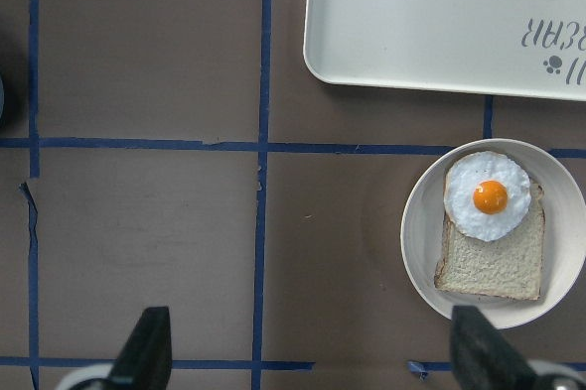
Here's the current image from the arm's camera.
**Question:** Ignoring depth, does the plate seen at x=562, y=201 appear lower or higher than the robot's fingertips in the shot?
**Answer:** Higher

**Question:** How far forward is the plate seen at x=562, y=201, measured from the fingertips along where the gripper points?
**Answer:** 12.6 inches

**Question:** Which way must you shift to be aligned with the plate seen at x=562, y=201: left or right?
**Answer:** Right

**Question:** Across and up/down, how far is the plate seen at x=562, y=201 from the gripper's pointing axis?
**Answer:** Right 11.4 inches, then down 1.1 inches

